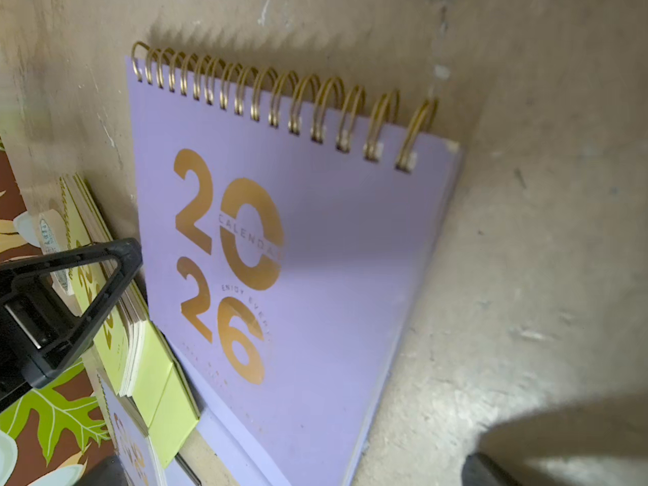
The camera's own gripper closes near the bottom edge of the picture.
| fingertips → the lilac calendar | 6.8 cm |
